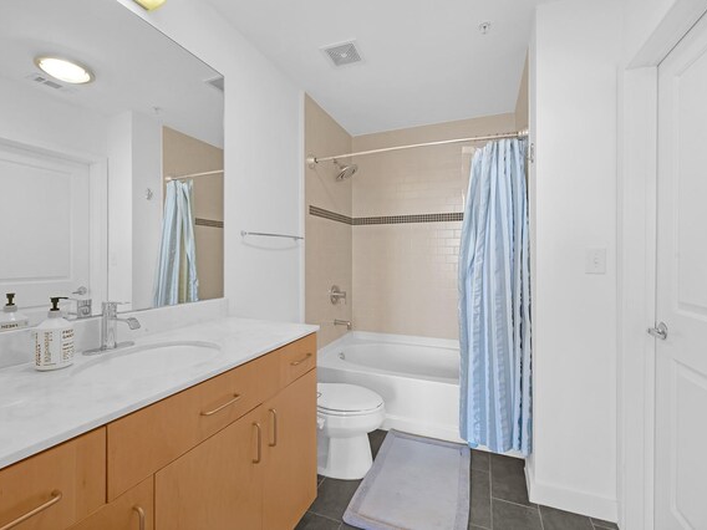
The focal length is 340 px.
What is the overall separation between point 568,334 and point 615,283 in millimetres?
302

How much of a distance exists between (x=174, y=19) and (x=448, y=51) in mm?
1460

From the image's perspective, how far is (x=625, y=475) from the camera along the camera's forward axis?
1458mm

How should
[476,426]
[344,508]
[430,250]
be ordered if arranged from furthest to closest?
[430,250], [476,426], [344,508]

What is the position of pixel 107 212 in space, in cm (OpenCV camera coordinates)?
(-89, -19, 121)

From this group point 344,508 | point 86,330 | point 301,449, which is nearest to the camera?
point 86,330

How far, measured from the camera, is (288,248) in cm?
227

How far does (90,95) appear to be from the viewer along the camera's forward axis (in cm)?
115

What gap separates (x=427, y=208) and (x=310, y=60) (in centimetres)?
162

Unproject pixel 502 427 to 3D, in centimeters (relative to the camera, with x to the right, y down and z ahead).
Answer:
(80, 87, 184)

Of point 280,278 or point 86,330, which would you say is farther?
point 280,278

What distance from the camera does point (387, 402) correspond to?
2326 mm

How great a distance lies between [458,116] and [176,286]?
2632 mm

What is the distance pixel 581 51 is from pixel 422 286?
2.02 meters

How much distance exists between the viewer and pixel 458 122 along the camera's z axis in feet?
9.95

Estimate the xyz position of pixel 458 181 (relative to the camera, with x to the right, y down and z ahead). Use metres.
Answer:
(0.94, -0.76, 3.07)

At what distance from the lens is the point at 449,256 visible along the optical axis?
3083 millimetres

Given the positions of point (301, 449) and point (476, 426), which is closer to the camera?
point (301, 449)

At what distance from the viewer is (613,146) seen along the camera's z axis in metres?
1.53

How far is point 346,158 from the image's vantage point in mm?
3224

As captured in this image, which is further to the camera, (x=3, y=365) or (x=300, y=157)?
(x=300, y=157)

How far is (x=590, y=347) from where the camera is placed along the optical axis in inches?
61.7

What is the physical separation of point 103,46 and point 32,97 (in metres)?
0.36
